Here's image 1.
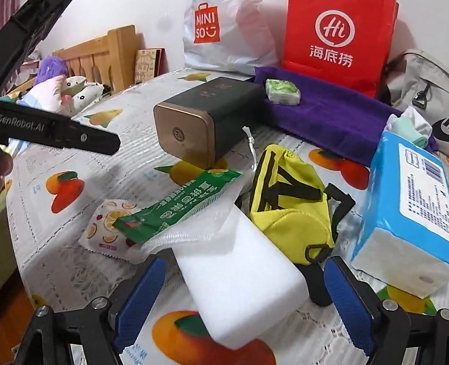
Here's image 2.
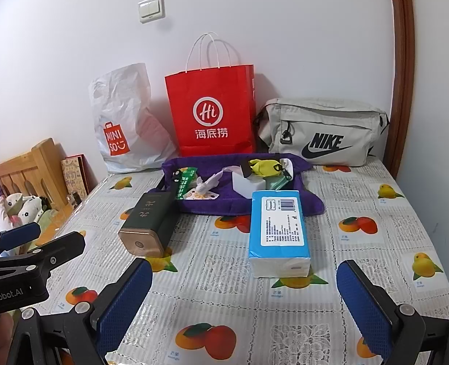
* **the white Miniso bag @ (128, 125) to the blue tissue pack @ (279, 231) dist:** 48.9 cm
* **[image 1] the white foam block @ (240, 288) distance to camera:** 9.3 cm
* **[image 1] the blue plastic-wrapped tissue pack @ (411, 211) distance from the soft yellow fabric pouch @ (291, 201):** 10.1 cm
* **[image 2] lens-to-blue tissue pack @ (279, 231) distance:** 32.6 cm
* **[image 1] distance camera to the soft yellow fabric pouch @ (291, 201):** 18.4 cm
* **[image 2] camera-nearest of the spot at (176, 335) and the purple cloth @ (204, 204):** the spot at (176, 335)
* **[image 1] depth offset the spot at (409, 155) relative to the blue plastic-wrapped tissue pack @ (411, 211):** 4.9 cm
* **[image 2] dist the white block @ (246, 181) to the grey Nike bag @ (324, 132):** 26.6 cm
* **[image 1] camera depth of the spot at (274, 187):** 16.9 cm
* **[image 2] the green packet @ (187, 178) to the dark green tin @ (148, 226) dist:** 19.7 cm
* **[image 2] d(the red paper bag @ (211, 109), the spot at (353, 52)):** 48.5 cm
